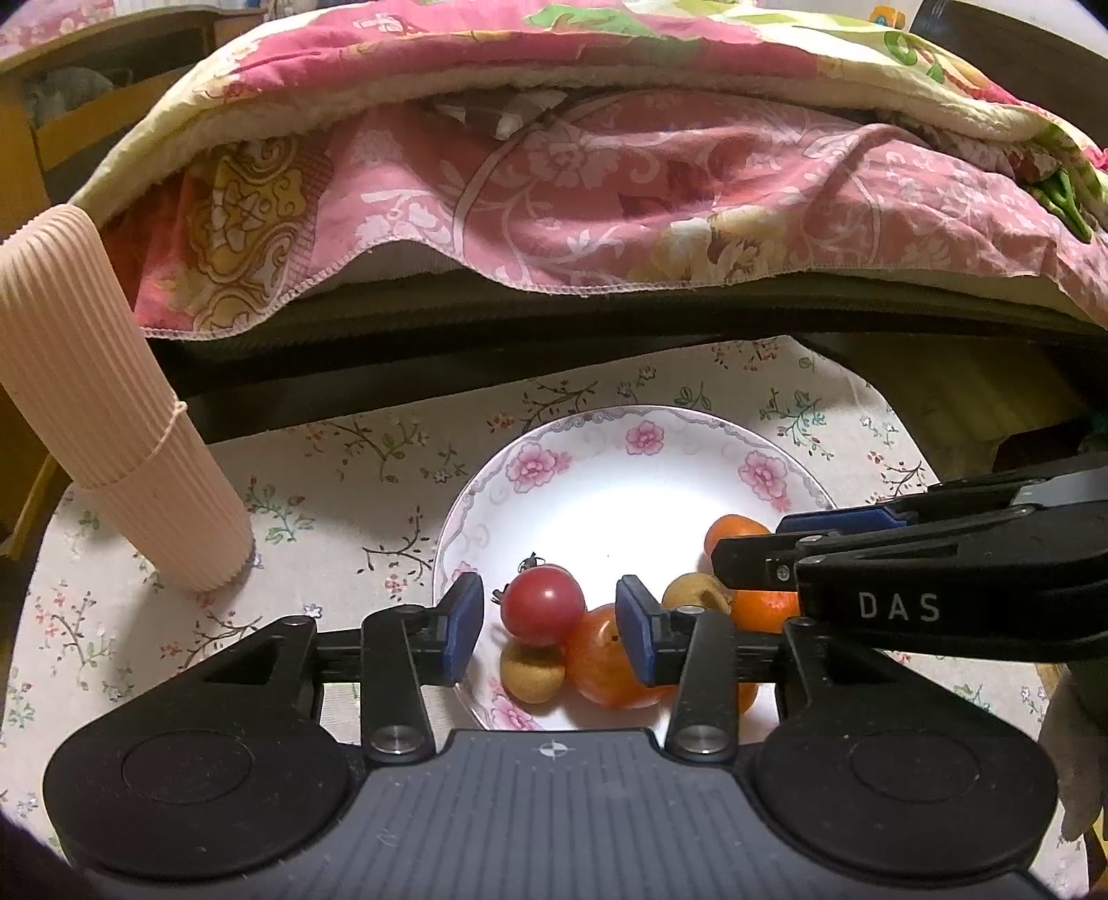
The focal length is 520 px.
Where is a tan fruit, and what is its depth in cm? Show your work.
Position in the image: (530, 669)
Edge pixels: (499, 669), (565, 681)
Span in the image = √((565 - 499)² + (681 - 669)²) = 67 px
Physical span ≈ 2.4 cm
Distance from the camera = focal length × physical span / span in the image = 520 × 2.4 / 67 = 18.6 cm
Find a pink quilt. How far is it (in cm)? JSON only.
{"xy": [589, 174], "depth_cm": 20.5}
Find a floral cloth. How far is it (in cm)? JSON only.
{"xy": [333, 471], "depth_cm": 26.6}
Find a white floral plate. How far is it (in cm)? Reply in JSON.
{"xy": [645, 485], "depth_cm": 25.1}
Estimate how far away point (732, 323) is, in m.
0.271
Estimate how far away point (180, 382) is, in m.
0.228
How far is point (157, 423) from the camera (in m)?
0.151
